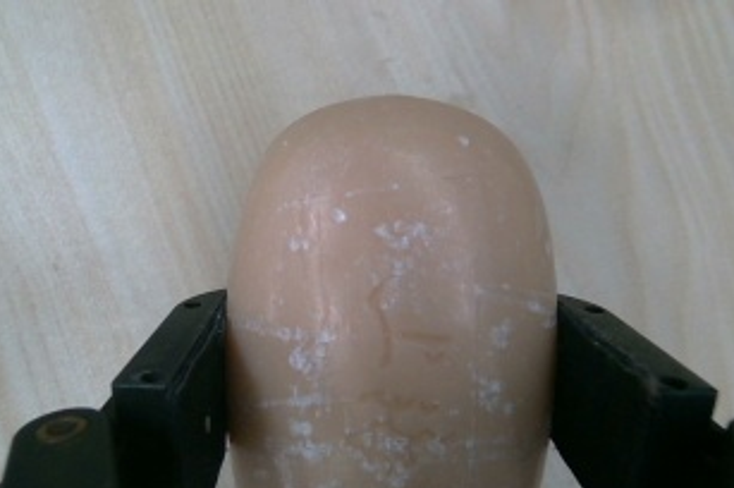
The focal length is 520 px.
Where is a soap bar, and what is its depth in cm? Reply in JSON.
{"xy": [393, 312], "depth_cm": 7.3}
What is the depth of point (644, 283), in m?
0.153
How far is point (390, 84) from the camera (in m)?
0.146
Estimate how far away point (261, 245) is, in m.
0.079
